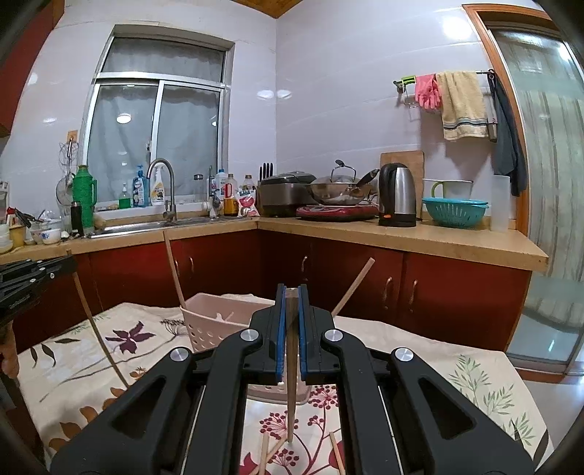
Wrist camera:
**Question:** I need to know which is nearer the camera, pixel (336, 259) or pixel (434, 362).
a) pixel (336, 259)
b) pixel (434, 362)
**Answer:** b

**Question:** I need to know which is nearer the camera, pixel (266, 105) or pixel (105, 186).
a) pixel (266, 105)
b) pixel (105, 186)
**Answer:** b

**Question:** I need to know which is nearer the camera, pixel (360, 169) or pixel (320, 334).
a) pixel (320, 334)
b) pixel (360, 169)
**Answer:** a

**Question:** From pixel (266, 105), how far is pixel (434, 362)?
a) 293.6 cm
b) 200.7 cm
**Answer:** b

**Question:** Depth estimate for pixel (262, 245), please.
a) 110.1 cm
b) 53.6 cm
**Answer:** a

**Question:** What's the distance between pixel (320, 334) and pixel (360, 169)?
a) 73.5 cm
b) 429.5 cm
c) 238.5 cm
d) 132.4 cm
**Answer:** d

